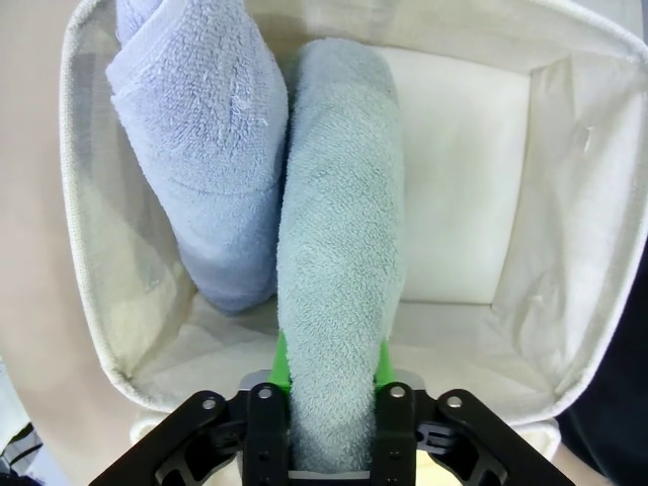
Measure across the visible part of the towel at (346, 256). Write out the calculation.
True size ≈ 4.7 cm
Opposite edges: (277, 256), (401, 256)
Apparent size = 401 − 277 = 124 px
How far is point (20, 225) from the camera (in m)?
0.29
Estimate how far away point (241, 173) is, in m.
0.15
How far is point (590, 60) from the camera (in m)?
0.14
